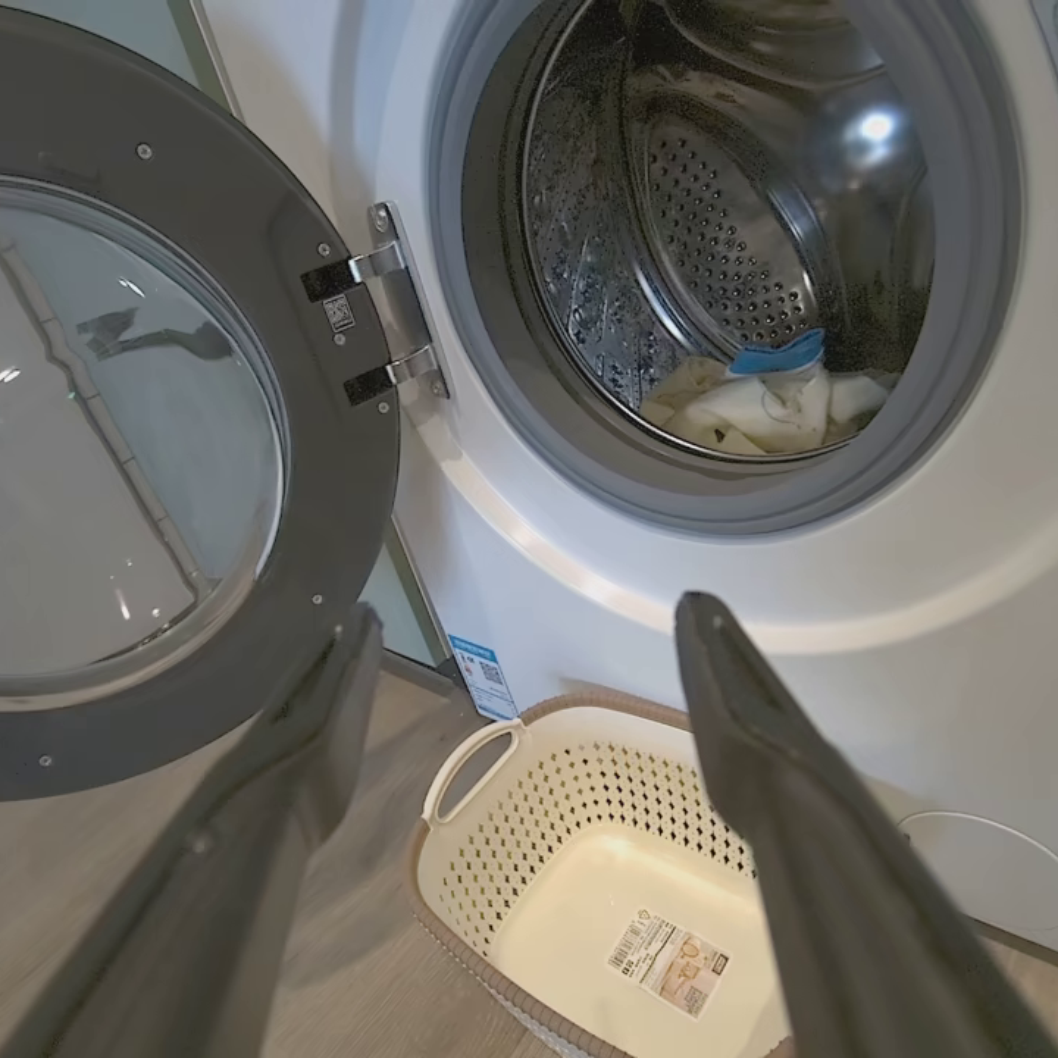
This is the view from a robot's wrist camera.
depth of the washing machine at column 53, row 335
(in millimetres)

401mm

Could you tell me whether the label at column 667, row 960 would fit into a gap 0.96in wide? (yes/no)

no

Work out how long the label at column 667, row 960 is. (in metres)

0.078m

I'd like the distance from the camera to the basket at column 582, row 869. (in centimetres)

62.1cm

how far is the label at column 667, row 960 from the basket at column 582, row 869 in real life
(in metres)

0.107m

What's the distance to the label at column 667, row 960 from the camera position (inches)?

21.1in

